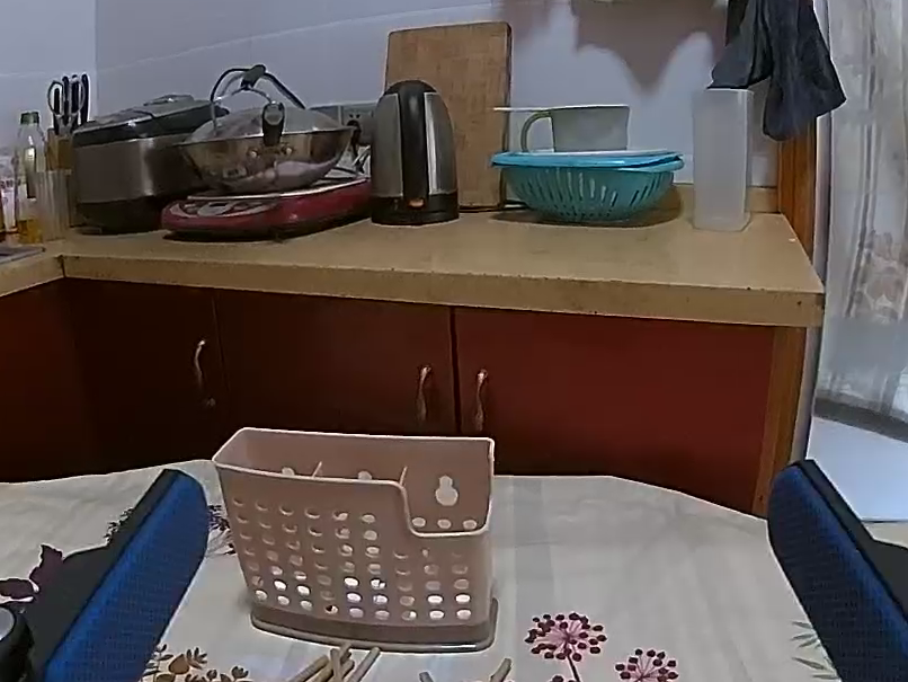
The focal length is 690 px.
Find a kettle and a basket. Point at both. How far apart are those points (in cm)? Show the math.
Kettle: pixel (411, 125), depth: about 104.8 cm
Basket: pixel (568, 187), depth: about 100.8 cm
Offset in the image plane: about 25.7 cm
Depth offset = 104.8 - 100.8 = 4.0 cm
Total distance = sqrt(offset in the image plane^2 + depth offset^2) = sqrt(25.7^2 + 4.0^2) = 26.0 cm
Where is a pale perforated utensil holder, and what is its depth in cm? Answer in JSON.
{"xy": [362, 538], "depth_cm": 41.4}
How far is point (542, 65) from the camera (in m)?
1.235
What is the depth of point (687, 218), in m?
1.067
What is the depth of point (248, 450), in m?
0.470
